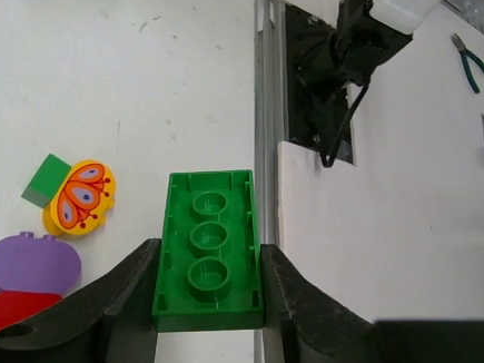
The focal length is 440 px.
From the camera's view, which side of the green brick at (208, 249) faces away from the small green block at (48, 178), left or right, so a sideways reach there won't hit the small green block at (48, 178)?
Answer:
Right
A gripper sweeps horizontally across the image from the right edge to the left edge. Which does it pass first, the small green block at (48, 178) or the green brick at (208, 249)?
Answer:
The green brick
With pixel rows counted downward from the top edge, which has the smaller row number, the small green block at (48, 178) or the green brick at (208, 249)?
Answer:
The small green block
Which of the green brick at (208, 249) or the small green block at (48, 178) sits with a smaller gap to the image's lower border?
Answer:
The green brick
